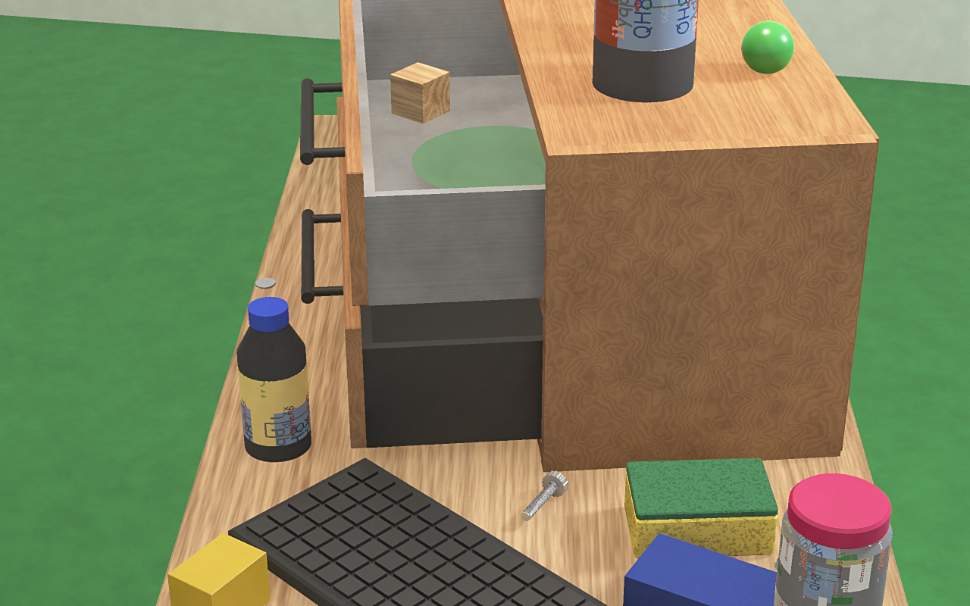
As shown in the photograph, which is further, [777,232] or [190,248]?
[190,248]

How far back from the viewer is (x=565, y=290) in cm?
123.1

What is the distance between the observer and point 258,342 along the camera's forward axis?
1279 millimetres

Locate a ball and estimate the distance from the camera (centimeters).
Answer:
(768, 47), 128.1 centimeters

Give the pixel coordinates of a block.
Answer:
(221, 576)

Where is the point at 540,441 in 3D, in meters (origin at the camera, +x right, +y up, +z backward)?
(0.043, -0.106, -1.320)

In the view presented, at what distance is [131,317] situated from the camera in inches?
129.64

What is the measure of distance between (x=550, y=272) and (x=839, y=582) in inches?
12.44

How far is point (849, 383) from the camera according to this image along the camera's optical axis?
130.1 centimetres

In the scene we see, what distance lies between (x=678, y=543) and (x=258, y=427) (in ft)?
1.11

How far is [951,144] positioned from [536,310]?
2.73 metres

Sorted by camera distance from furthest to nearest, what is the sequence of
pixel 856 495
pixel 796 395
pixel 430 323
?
pixel 430 323, pixel 796 395, pixel 856 495

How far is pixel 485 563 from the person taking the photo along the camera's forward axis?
3.895 ft

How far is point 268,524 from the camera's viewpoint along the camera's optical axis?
1.22m

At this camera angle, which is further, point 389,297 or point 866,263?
point 866,263

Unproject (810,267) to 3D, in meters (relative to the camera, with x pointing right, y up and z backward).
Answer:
(0.235, 0.026, -1.240)

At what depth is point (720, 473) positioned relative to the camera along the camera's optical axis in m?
1.24

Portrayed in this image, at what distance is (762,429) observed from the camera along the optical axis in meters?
1.31

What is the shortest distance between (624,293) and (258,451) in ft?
1.02
